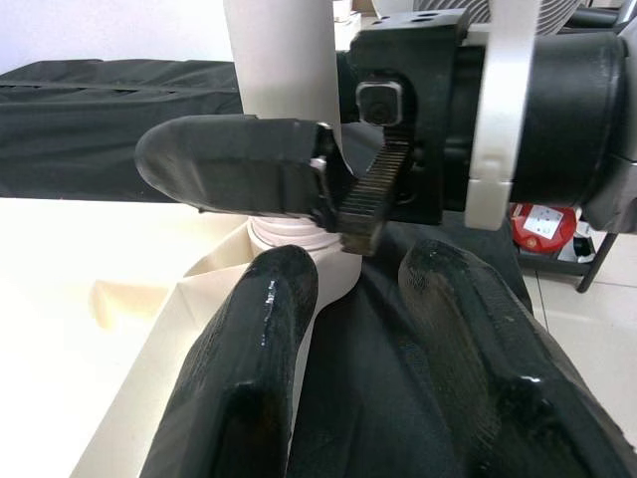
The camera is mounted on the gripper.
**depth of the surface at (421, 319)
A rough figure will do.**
9 centimeters.

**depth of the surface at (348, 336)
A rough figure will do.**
20 centimeters.

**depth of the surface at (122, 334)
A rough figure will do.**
19 centimeters.

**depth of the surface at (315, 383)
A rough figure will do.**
18 centimeters.

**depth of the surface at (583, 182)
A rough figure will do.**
10 centimeters.

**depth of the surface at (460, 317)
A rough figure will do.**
7 centimeters.

